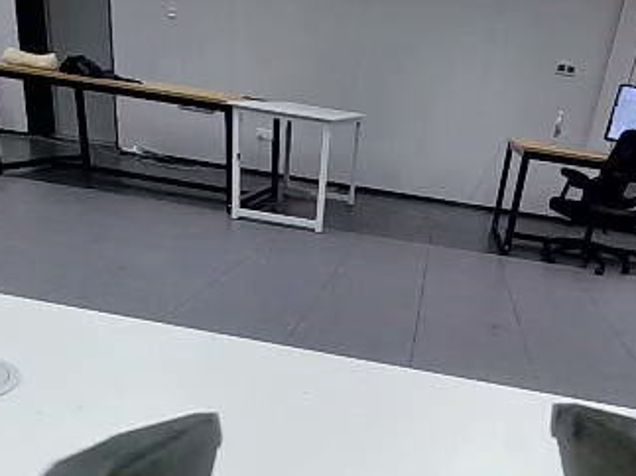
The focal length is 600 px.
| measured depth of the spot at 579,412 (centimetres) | 8 |
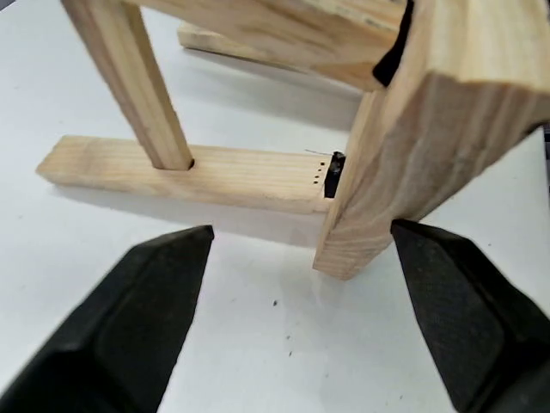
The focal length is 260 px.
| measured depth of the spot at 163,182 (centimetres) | 18 |
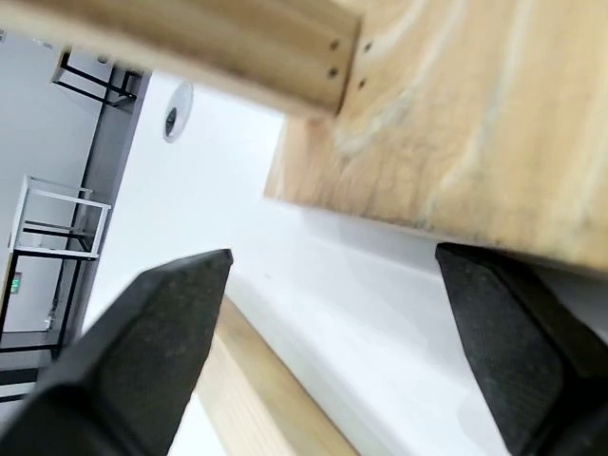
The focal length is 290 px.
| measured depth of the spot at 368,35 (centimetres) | 10 |
